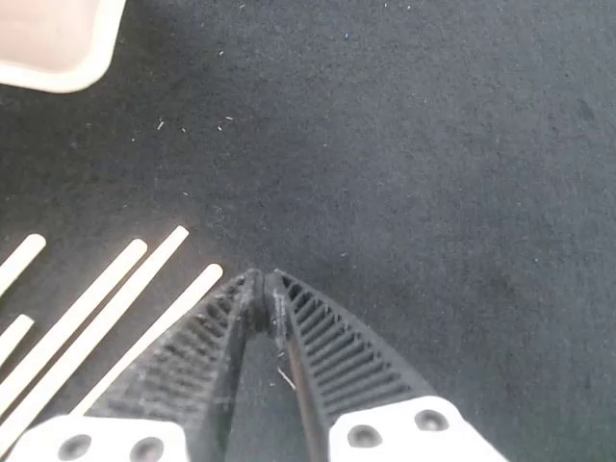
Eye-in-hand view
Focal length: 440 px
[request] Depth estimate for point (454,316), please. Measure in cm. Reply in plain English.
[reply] The distance from the camera to point (454,316) is 16.7 centimetres.
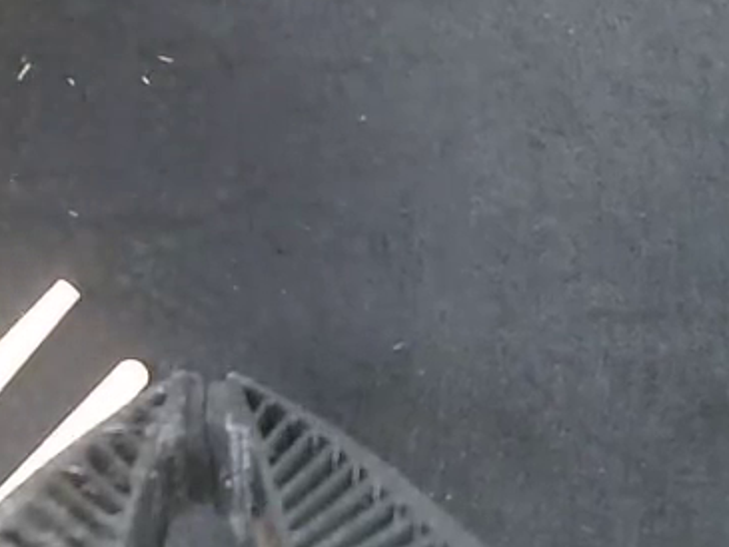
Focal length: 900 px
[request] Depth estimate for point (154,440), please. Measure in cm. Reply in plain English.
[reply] The distance from the camera to point (154,440) is 11.6 centimetres.
